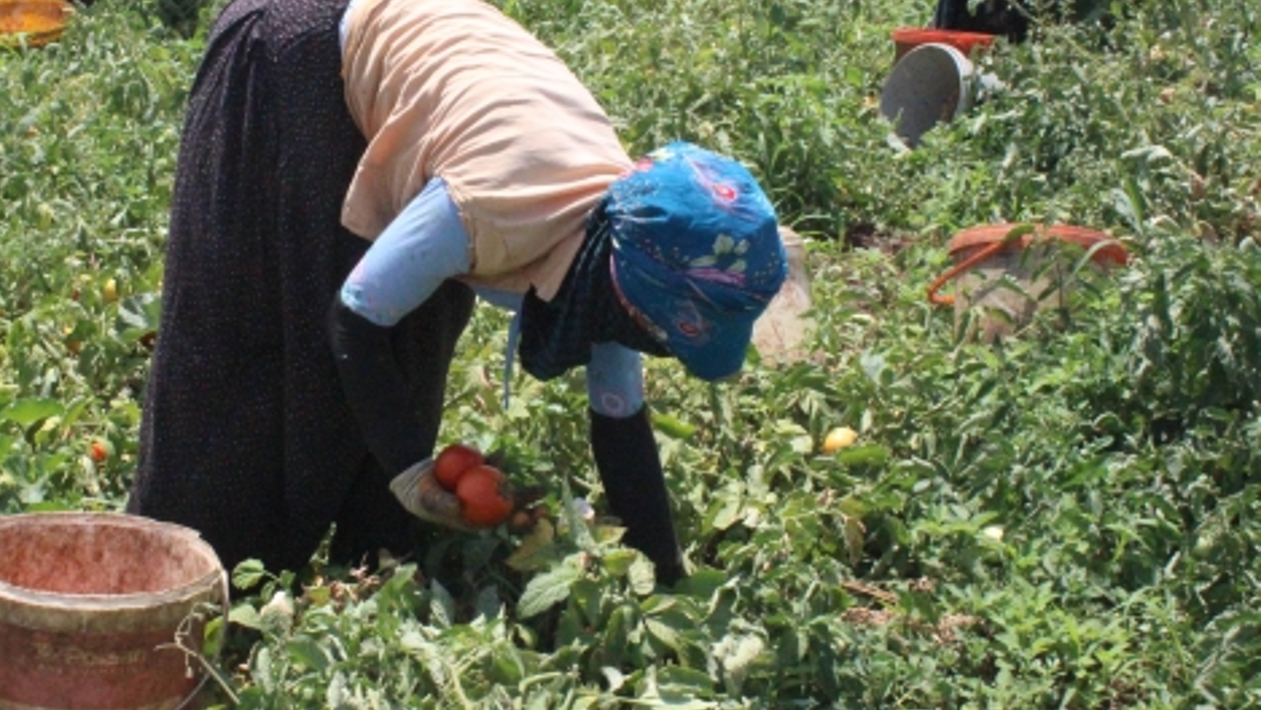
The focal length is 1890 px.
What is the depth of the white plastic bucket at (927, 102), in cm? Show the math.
Opposite edges: (885, 120), (968, 59)
Real size ~ 31.1 cm
Apparent size = sqrt((968 - 885)**2 + (120 - 59)**2) = 103 px
Distance = focal length * real size / apparent size = 1890 * 31.1 / 103 = 570.7 cm
